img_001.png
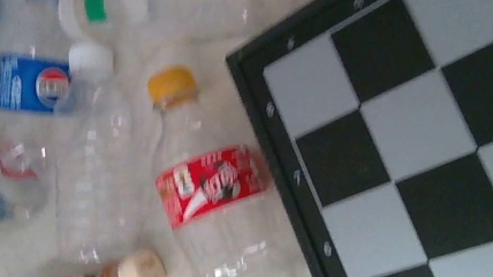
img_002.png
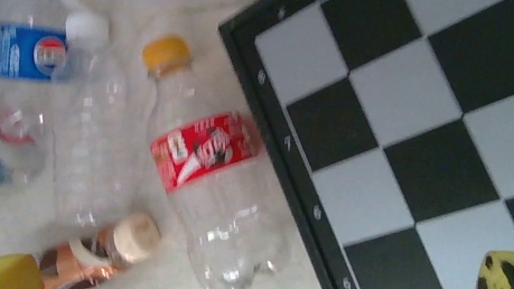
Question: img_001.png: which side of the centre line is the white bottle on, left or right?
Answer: Left.

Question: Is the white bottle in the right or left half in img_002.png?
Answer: Left.

